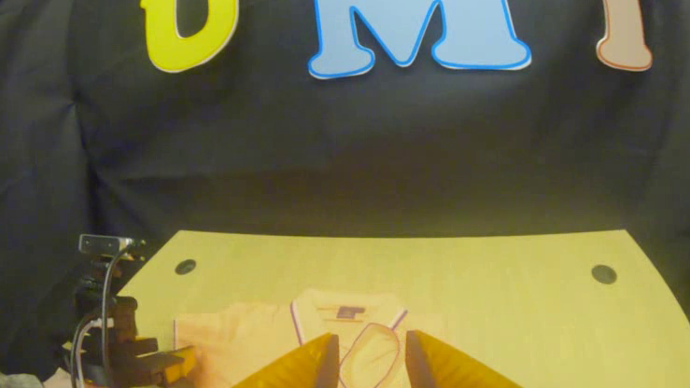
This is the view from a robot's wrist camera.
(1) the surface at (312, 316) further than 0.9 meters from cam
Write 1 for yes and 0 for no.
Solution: 0
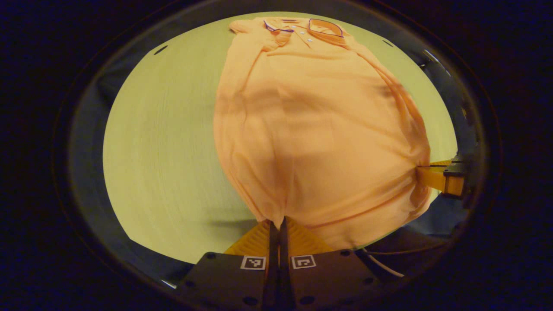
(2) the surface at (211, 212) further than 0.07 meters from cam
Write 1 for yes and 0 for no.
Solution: 1
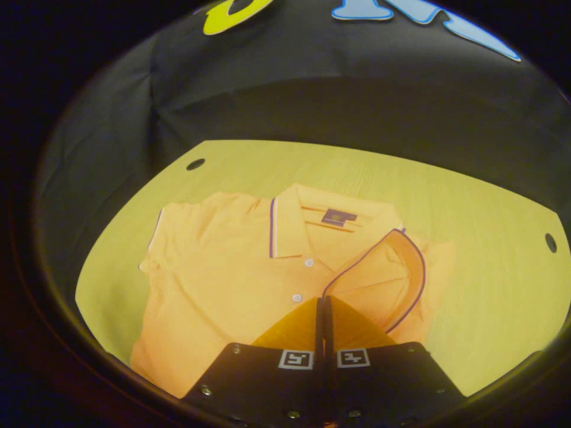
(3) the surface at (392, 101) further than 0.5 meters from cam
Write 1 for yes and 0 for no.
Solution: 0
